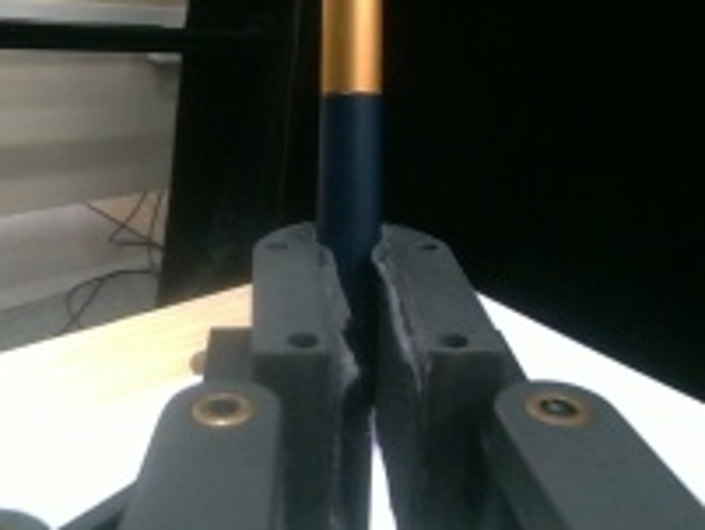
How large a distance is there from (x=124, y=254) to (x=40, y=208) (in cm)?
44.7

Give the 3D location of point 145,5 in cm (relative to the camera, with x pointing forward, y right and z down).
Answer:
(159.0, -44.9, -56.2)

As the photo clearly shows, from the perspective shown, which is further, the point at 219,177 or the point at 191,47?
the point at 219,177

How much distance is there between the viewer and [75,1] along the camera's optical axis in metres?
1.441

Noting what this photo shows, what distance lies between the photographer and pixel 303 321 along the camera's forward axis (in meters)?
0.085

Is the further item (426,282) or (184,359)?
(184,359)

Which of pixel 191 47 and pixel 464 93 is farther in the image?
pixel 464 93

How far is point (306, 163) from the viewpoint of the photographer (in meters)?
1.555

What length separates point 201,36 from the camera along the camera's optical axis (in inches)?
50.88

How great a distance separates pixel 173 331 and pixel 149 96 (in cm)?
137.1

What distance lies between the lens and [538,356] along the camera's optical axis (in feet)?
1.909

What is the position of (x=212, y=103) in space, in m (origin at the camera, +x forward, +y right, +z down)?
(1.395, -0.264, -0.302)

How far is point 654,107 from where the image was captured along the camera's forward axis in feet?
3.941

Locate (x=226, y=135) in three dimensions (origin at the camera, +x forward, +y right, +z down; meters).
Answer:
(1.450, -0.247, -0.251)

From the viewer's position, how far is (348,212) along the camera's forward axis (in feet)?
0.357

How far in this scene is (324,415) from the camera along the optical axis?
7.9 cm

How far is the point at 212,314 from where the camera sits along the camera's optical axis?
56.9 cm

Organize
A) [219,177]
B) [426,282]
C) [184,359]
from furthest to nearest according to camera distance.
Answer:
[219,177] > [184,359] > [426,282]

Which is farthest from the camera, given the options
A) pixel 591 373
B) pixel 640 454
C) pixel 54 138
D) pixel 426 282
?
pixel 54 138

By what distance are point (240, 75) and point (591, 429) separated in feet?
4.617

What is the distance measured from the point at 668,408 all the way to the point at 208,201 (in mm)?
1095

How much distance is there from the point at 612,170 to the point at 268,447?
50.12 inches

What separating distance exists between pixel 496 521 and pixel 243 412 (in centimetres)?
2.8
